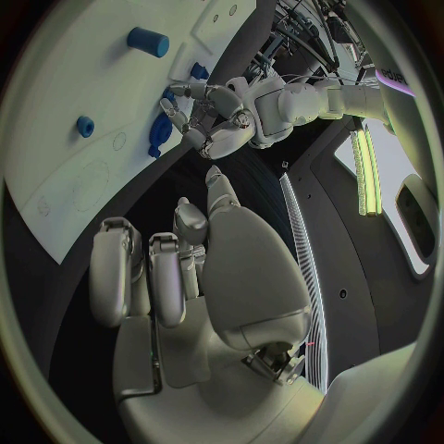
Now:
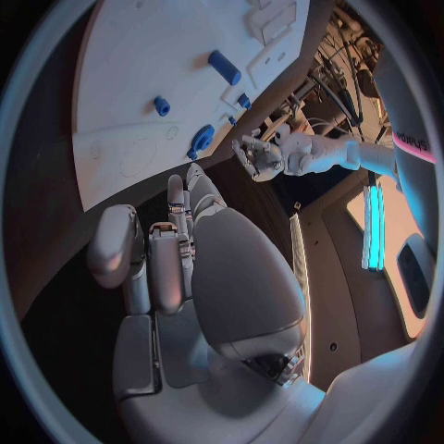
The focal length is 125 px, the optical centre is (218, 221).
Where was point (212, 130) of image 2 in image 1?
[167, 118]
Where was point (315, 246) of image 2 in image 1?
[309, 200]
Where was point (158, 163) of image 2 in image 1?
[117, 178]
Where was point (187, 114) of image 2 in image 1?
[129, 113]
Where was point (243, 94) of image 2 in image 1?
[196, 64]
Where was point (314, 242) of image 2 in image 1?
[307, 196]
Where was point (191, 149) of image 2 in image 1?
[152, 146]
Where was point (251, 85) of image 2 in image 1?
[203, 51]
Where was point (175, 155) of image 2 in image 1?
[134, 161]
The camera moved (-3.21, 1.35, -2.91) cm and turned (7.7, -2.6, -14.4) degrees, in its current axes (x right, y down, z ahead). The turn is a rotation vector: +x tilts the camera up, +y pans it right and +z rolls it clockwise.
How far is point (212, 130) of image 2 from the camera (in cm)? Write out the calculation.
In image 1: (167, 118)
Lens distortion: too large to triangulate
Depth ≈ 25.3 cm
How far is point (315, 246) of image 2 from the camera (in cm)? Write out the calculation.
In image 1: (309, 200)
Lens distortion: too large to triangulate
Depth ≈ 202.5 cm
